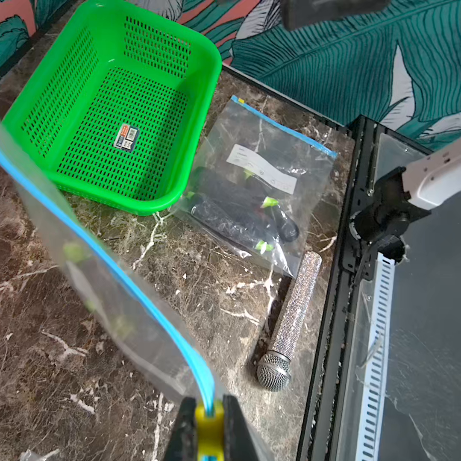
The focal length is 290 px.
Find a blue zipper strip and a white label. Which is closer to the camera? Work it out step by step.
Blue zipper strip: at (303, 137), depth ≈ 64.3 cm
White label: at (244, 157), depth ≈ 55.3 cm
Comparison: 55.3 < 64.3
Closer to the camera: white label
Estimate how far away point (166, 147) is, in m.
0.56
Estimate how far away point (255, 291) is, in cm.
50.6
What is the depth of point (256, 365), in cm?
46.2
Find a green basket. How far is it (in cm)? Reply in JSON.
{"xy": [127, 68], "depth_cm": 60.3}
